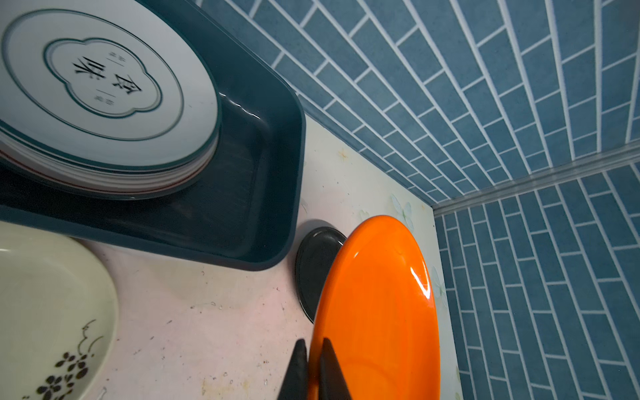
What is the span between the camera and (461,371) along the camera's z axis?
660mm

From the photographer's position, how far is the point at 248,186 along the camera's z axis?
1.015ft

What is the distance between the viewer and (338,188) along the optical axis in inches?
17.73

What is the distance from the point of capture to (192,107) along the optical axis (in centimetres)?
24.2

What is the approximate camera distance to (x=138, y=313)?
0.680 ft

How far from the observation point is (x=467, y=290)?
702 millimetres

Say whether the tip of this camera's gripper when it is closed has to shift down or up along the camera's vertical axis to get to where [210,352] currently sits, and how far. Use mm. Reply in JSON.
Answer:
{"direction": "down", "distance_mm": 80}

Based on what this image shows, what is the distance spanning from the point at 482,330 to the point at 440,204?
0.384 m

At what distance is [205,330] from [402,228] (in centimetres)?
22.1

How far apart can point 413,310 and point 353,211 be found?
308 mm

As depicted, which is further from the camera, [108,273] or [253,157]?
[253,157]

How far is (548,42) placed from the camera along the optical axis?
0.341 m

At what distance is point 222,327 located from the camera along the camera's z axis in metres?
0.251

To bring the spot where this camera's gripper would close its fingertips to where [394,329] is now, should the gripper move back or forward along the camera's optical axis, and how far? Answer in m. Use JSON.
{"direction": "forward", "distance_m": 0.060}

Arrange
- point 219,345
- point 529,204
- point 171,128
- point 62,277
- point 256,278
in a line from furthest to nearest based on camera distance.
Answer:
point 529,204, point 256,278, point 219,345, point 171,128, point 62,277

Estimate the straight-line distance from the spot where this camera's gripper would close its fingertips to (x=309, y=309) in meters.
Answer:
0.237

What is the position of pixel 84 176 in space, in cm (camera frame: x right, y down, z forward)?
(-17.5, -3.1, 17.3)

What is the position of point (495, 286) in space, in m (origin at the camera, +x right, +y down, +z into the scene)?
(0.538, 0.185, 0.653)

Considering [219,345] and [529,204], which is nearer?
[219,345]

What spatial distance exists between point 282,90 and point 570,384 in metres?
0.835

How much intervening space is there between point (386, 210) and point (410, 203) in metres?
0.156

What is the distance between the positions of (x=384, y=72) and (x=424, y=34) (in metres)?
0.072

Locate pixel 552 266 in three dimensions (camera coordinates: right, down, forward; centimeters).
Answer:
(62.3, 11.4, 57.7)

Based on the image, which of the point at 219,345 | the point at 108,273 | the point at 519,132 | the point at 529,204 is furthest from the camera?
the point at 529,204

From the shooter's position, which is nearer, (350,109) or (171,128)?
(171,128)

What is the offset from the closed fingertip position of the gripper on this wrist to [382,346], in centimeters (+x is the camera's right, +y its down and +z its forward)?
(4.7, 2.7, 5.2)

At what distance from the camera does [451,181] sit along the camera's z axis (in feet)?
2.245
